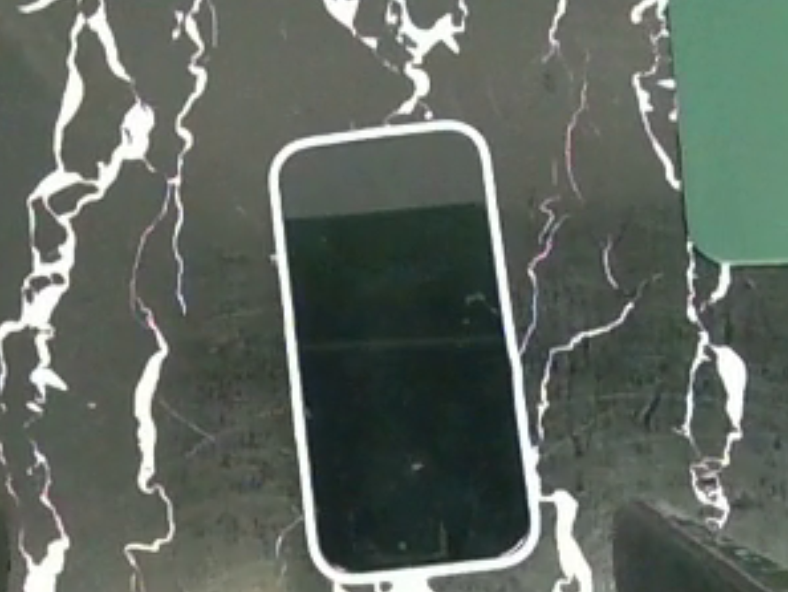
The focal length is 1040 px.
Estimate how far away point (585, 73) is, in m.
0.36
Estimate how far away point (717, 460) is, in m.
0.34
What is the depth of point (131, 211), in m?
0.37
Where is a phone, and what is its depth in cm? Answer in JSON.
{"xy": [417, 460], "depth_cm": 33.8}
